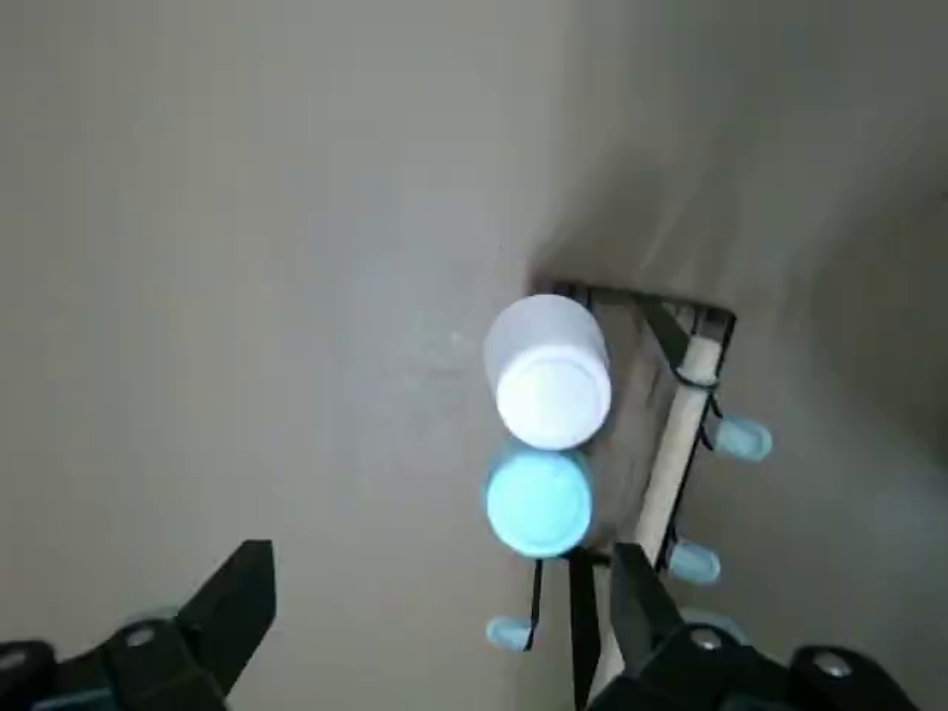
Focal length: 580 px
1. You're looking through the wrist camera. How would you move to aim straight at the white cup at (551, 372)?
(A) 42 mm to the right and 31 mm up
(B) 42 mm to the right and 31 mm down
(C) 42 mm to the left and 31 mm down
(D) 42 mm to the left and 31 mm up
A
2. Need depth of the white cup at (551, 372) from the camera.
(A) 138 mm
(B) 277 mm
B
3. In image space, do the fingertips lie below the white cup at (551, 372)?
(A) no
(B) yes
B
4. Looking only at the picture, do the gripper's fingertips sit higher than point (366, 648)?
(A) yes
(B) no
A
